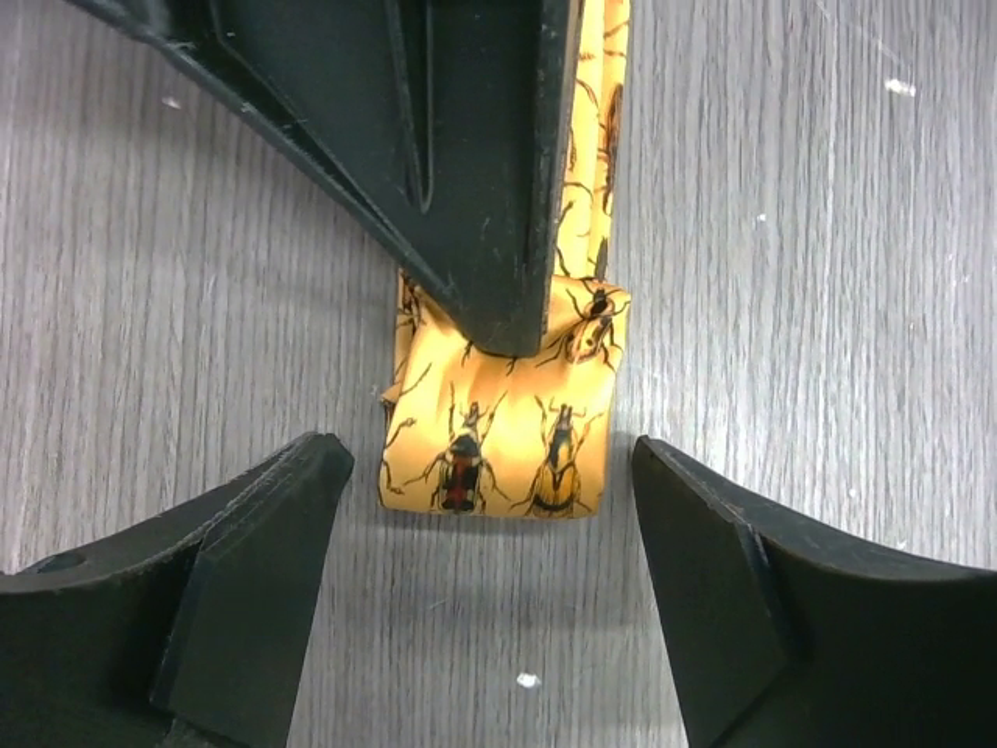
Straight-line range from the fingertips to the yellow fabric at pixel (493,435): 2 cm.
